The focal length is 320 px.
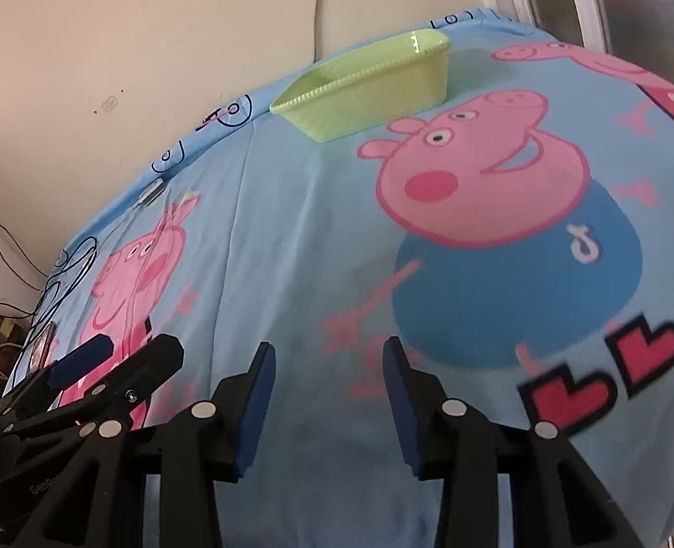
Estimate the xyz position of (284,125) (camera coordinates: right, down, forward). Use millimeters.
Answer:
(-68, -195, 385)

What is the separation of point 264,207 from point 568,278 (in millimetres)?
215

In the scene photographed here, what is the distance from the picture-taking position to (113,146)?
0.492m

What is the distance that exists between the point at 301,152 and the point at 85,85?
20.72 inches

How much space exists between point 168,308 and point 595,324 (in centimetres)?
26.1

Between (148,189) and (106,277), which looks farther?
(148,189)

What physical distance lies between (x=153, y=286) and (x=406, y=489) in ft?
0.839

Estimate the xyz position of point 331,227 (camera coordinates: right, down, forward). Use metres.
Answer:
(-0.003, -0.028, 0.190)

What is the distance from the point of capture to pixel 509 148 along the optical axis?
166mm

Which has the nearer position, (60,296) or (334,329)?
(334,329)

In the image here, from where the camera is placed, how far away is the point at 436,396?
84 millimetres

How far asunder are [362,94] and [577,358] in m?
0.230

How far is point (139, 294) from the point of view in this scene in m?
0.257

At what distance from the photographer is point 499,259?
0.424 feet

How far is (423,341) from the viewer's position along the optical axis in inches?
4.91

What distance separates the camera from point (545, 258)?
0.388 feet

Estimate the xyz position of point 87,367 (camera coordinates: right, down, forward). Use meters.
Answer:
(-0.168, 0.064, 0.160)

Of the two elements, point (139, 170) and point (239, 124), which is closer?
point (239, 124)

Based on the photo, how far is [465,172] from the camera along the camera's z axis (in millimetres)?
170

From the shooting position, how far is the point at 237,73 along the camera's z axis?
466mm

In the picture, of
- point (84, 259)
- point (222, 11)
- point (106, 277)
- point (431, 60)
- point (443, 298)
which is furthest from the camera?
point (84, 259)

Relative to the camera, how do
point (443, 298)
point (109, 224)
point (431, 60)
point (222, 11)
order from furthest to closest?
point (109, 224) > point (222, 11) > point (431, 60) > point (443, 298)

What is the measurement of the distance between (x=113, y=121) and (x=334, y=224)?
57.8 centimetres
